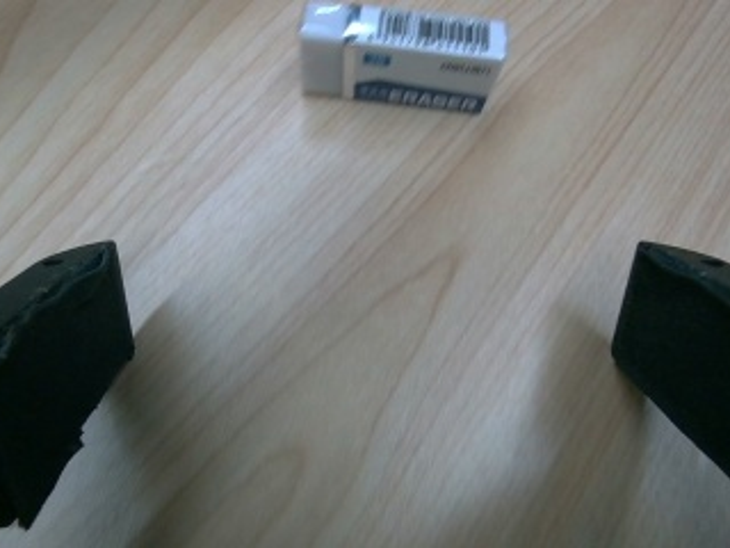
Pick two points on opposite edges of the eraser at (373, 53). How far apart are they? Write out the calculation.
Real size ≈ 4.2 cm
Endpoints: (300, 45), (499, 68)
Size in the image = √((499 - 300)² + (68 - 45)²) = 200 px
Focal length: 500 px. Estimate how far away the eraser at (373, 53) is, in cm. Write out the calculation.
Distance = focal length · real size / size in the image = 500 · 4.2 / 200 = 10.5 cm
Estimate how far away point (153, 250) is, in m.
0.102
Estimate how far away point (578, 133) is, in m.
0.115
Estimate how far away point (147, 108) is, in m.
0.116
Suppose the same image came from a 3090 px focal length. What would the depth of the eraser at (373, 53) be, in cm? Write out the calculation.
Distance = focal length · real size / size in the image = 3090 · 4.2 / 200 = 64.9 cm
